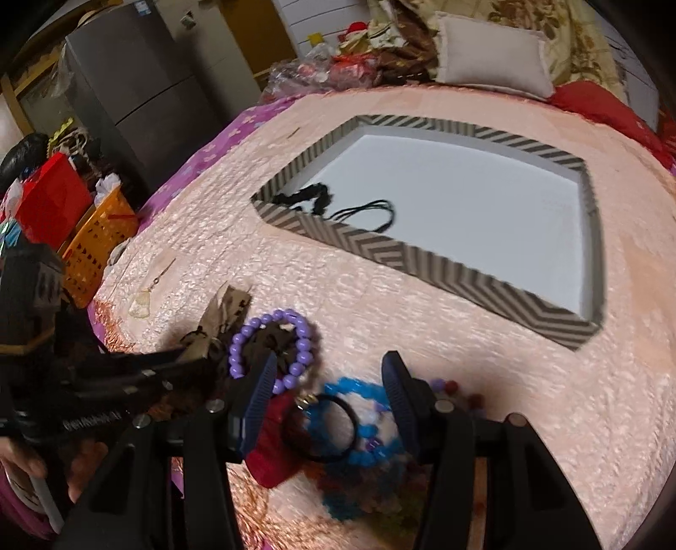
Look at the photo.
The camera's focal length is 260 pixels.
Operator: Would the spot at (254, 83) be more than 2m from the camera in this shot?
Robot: nope
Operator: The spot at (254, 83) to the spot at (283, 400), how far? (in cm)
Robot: About 165.7cm.
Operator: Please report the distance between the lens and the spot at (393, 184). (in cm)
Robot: Around 25.7cm.
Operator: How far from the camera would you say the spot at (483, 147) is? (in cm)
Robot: Roughly 24.3cm.
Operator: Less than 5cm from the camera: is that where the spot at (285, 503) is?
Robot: nope
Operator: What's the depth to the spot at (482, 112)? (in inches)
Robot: 12.8in, roughly.
